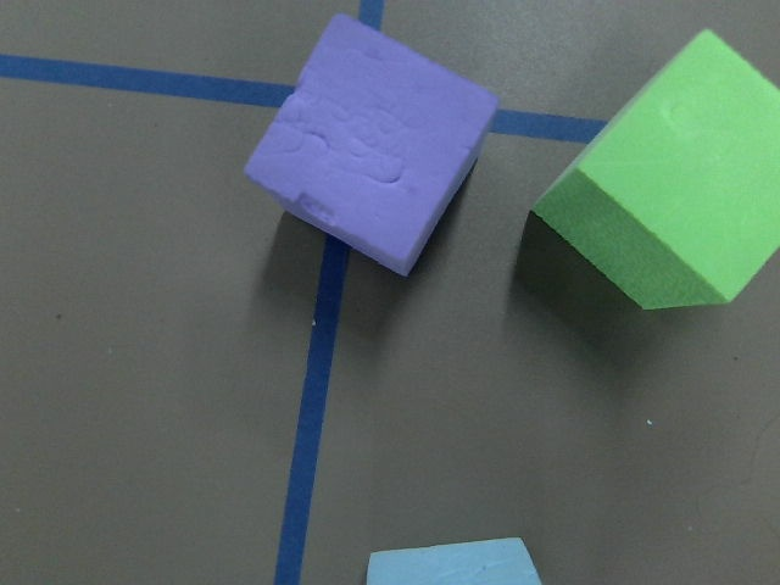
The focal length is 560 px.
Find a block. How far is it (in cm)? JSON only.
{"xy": [367, 152], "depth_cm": 17.3}
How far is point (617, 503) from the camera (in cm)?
21.9
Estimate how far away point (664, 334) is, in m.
0.222
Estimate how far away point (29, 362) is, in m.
0.232
